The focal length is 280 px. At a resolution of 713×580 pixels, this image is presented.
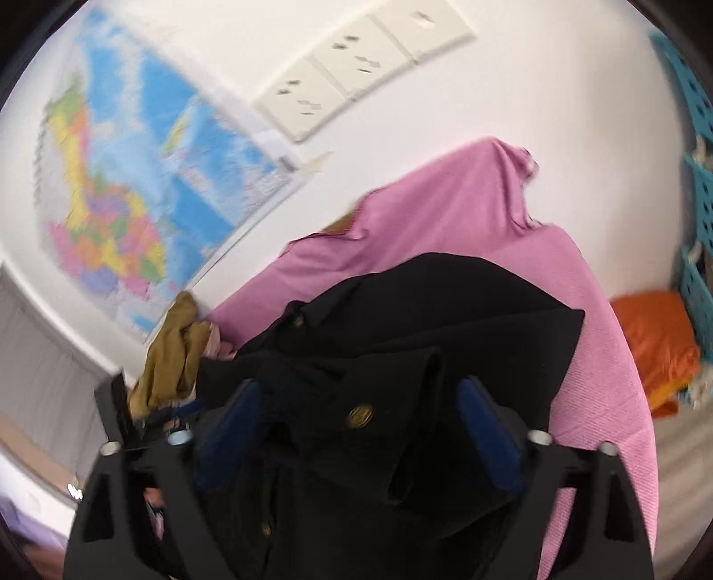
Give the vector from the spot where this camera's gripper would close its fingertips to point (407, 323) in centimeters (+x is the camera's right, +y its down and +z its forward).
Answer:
(4.2, -2.4, 9.8)

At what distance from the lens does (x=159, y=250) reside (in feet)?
1.486

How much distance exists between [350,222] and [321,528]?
338mm

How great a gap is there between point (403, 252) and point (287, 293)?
0.217m

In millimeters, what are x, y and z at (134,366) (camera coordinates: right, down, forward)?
(-1229, 322, 1114)

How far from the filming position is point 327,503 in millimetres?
161

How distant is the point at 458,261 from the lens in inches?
8.76

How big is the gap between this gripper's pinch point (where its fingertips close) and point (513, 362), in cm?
9.4

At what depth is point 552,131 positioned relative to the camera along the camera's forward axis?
0.710ft

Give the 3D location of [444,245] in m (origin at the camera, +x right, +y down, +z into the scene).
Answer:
(0.108, -0.078, 0.320)

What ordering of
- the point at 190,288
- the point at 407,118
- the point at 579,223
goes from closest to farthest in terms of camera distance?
the point at 407,118
the point at 579,223
the point at 190,288

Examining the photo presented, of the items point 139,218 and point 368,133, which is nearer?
point 368,133

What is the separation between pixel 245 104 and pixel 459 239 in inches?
12.54

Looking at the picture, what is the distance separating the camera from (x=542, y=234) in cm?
20.7

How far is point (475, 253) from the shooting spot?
306mm

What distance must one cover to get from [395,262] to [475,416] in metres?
0.290

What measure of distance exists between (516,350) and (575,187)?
11.95 inches

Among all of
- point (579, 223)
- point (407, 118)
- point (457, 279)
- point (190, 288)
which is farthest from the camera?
point (190, 288)

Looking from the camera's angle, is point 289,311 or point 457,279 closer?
point 457,279

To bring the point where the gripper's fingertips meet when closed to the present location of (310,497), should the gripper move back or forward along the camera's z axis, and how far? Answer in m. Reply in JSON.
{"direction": "forward", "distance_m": 0.043}

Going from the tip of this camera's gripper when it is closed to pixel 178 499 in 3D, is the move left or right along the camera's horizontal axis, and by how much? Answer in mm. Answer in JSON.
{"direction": "left", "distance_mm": 45}

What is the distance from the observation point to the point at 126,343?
886mm

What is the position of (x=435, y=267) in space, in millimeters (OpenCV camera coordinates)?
(69, -36, 232)

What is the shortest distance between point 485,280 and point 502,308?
3.1cm

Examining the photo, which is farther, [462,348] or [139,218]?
[139,218]

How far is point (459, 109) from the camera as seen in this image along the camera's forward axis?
23.2 centimetres

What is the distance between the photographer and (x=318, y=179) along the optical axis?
327 mm
